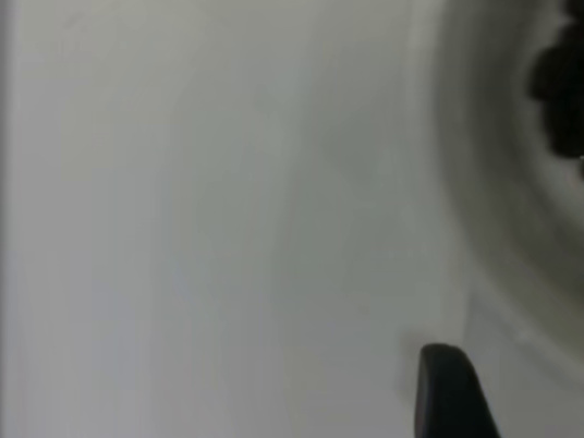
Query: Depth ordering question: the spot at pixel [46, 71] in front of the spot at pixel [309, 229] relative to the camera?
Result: No.
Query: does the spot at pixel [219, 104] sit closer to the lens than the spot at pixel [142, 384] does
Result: Yes.
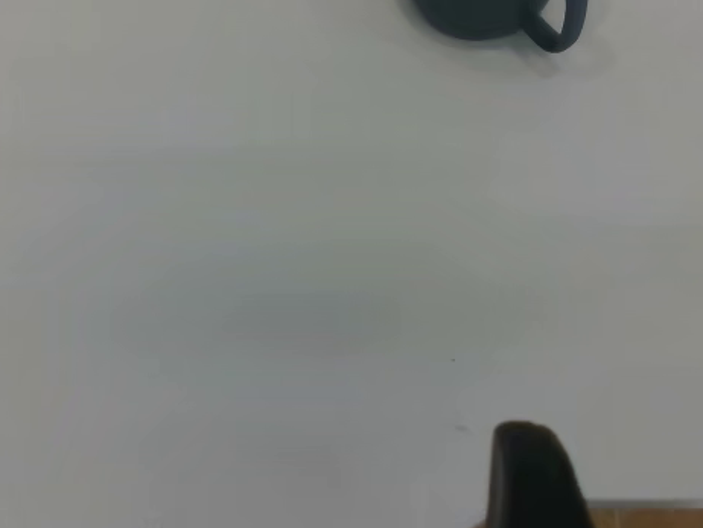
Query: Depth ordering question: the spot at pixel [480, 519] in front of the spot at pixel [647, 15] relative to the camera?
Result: Yes.
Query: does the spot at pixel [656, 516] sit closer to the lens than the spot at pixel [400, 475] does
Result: No.
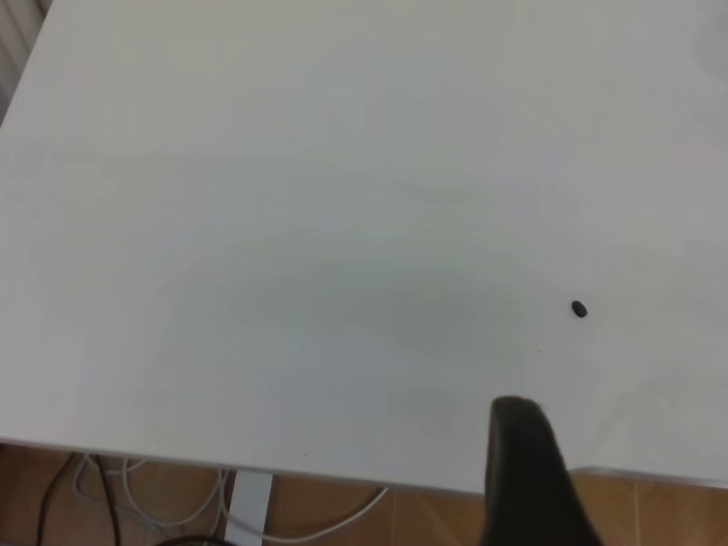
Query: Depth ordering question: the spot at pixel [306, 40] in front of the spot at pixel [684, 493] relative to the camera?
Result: Yes.
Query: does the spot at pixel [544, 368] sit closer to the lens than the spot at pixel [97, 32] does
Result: Yes.
